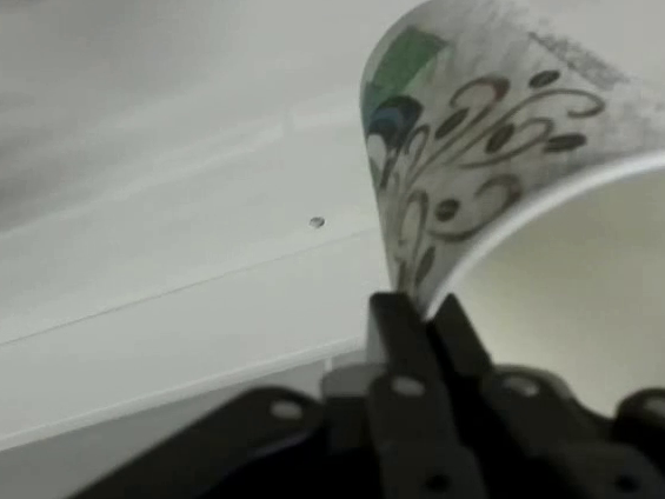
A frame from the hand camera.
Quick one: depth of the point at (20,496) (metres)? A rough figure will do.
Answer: 0.71 m
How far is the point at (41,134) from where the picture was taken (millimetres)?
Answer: 615 mm
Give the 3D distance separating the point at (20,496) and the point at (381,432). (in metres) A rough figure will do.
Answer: 0.68 m
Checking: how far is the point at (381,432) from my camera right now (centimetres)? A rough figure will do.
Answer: 12 cm
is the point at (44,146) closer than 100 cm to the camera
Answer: yep
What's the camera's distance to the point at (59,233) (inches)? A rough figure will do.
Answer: 27 in
